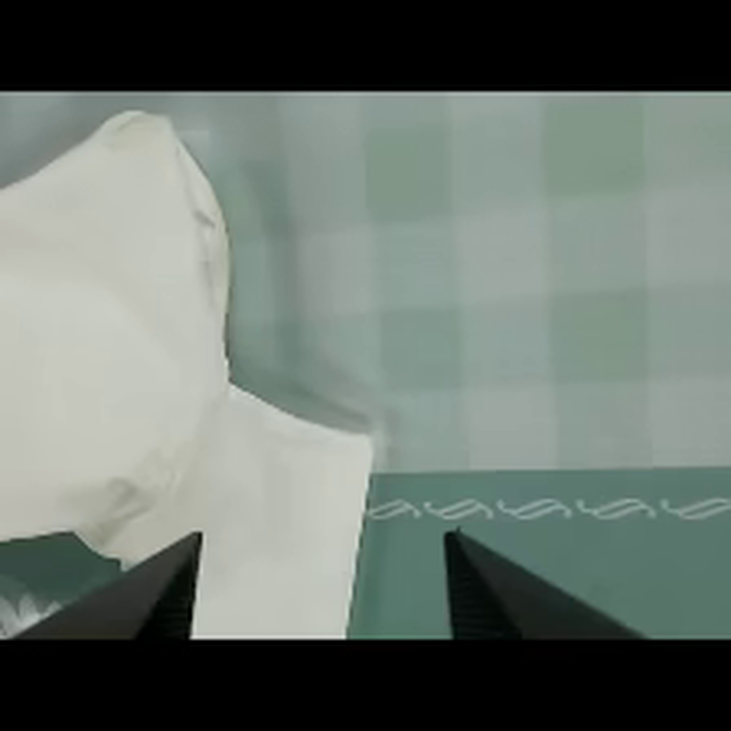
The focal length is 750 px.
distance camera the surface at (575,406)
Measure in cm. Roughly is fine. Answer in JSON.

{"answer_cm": 34}

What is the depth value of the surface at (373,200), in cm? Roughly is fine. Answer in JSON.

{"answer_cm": 35}

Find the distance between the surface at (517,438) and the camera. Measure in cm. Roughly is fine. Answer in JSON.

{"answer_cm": 35}

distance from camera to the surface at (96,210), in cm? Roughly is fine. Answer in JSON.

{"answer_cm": 38}

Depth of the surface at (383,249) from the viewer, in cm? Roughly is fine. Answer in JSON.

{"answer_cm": 35}

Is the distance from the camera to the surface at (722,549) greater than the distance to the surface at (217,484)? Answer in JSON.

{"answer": false}

